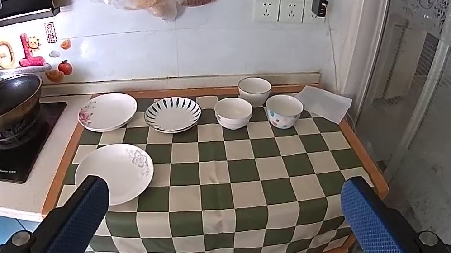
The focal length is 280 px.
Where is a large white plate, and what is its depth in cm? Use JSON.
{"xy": [125, 167], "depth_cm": 69.0}
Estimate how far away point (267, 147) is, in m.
0.774
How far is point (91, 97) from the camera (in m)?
0.972
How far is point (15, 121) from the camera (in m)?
0.663
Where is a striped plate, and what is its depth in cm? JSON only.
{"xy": [172, 114], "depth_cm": 89.8}
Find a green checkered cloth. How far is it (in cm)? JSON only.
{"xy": [253, 196], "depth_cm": 63.2}
